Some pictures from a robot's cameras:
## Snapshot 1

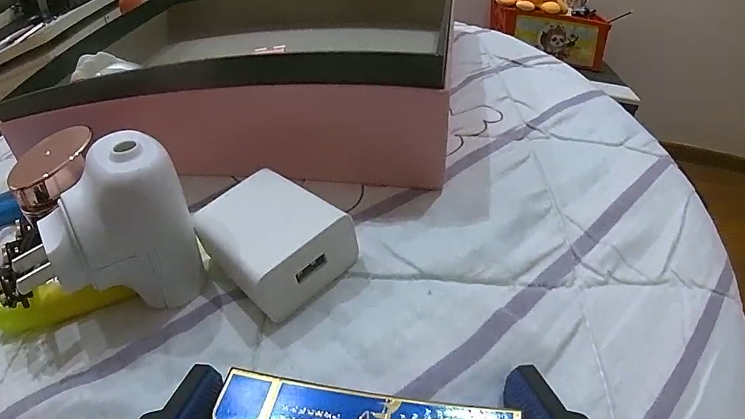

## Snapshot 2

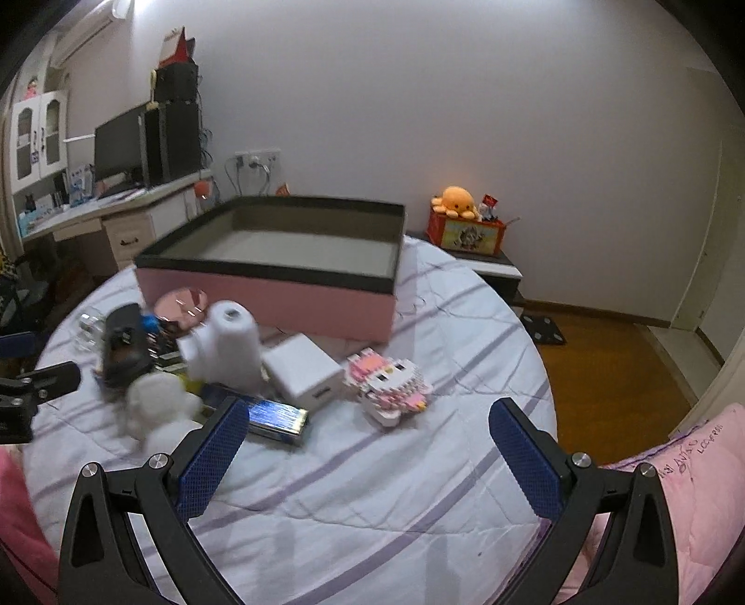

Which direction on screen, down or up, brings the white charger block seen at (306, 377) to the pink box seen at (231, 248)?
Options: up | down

up

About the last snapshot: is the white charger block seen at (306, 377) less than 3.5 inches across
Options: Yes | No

Yes

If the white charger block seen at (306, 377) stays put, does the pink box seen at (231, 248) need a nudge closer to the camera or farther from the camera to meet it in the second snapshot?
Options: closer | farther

closer

